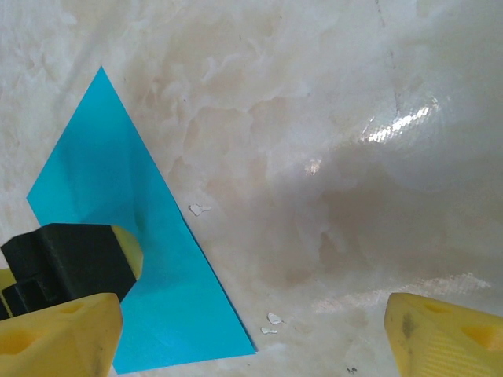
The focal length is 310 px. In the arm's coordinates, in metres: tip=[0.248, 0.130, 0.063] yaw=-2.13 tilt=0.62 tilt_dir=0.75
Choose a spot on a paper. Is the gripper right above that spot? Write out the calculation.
Paper: pixel (100, 177)
Spot straight below the gripper: (323, 241)
Gap right in the image ≈ -0.167 m
Gap up in the image ≈ 0.007 m
Image right, in the arm's axes = (cos(yaw), sin(yaw)) = (cos(-2.13), sin(-2.13)) = (-0.531, -0.848)
Image up, in the arm's axes = (-sin(yaw), cos(yaw)) = (0.848, -0.531)
Move = gap right * image right + gap up * image up = -0.167 * (-0.531, -0.848) + 0.007 * (0.848, -0.531) = (0.095, 0.138) m
Goal = tip + move = (0.248, 0.130) + (0.095, 0.138) = (0.343, 0.268) m
Distance to move = sqrt(0.095^2 + 0.138^2) = 0.168 m
Lined up (within 0.02 m)? 0.168 >= 0.02, so no
